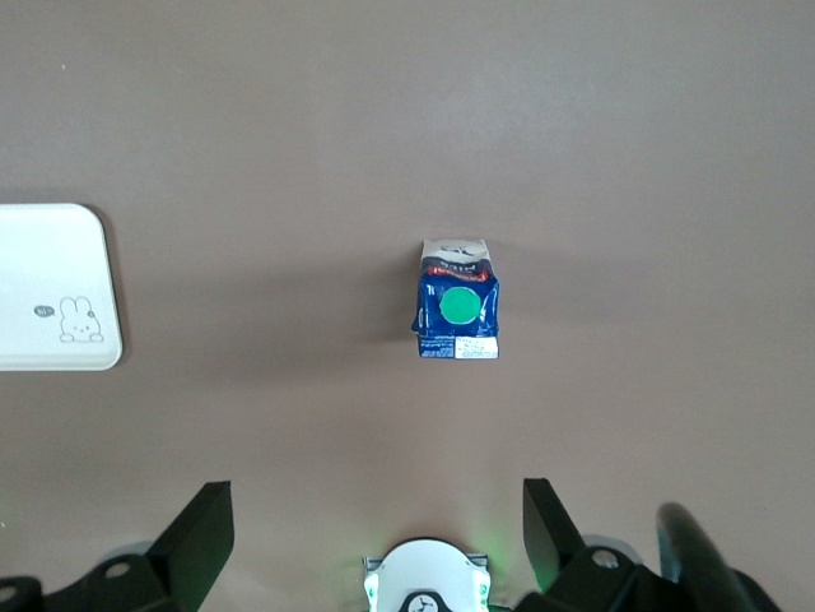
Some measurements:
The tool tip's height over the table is 47.0 centimetres.
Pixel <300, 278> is 0.0 centimetres above the table.
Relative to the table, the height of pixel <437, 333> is 19.5 centimetres.
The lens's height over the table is 61.3 centimetres.
